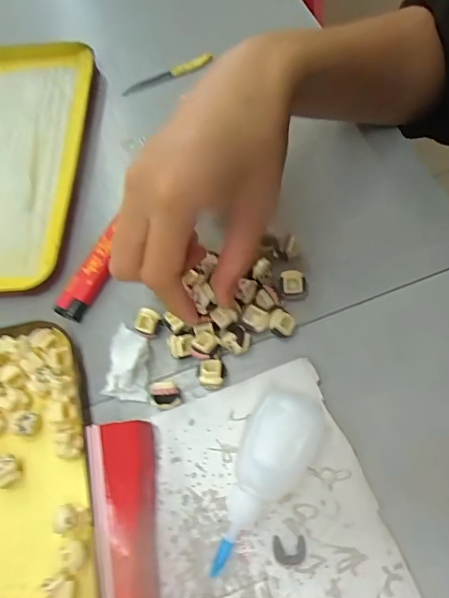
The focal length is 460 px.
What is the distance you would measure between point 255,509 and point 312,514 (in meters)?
0.033

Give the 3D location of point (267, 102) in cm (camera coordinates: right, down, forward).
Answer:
(2.0, -9.3, 21.2)

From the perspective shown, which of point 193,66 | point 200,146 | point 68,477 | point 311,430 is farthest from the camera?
point 193,66

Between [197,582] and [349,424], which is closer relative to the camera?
[197,582]

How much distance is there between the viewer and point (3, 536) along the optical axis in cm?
24.5

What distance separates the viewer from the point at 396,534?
0.734ft

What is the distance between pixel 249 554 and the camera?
0.746 feet

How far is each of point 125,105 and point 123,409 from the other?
0.807 ft

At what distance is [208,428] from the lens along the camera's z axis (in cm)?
25.7

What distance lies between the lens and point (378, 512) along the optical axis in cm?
22.8

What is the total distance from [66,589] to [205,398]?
110 mm

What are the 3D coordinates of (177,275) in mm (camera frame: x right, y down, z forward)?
(-23, -12, 225)

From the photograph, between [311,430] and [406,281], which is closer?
[311,430]

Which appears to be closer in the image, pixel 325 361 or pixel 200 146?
pixel 200 146

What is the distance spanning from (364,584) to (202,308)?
0.156m

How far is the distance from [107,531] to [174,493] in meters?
0.038

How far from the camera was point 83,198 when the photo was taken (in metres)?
0.339

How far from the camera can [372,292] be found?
0.281m

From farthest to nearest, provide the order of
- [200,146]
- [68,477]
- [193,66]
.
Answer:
[193,66] > [68,477] > [200,146]

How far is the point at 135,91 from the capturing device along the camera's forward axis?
1.226ft

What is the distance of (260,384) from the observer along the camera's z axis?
262 millimetres

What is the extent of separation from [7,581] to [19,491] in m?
0.041

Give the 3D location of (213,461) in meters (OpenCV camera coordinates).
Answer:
(-0.006, 0.087, 0.248)
